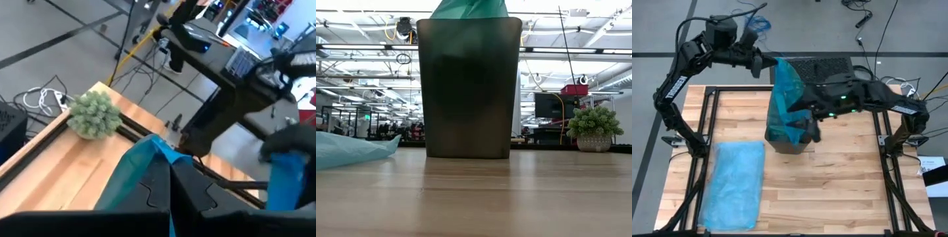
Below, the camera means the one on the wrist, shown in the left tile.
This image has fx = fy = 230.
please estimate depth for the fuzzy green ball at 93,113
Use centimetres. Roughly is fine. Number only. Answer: 61
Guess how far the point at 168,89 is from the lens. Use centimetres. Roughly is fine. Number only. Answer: 273
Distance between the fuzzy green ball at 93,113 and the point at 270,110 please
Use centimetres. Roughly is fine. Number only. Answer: 88
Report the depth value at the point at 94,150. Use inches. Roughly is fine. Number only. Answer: 27
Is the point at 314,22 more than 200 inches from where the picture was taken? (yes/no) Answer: no
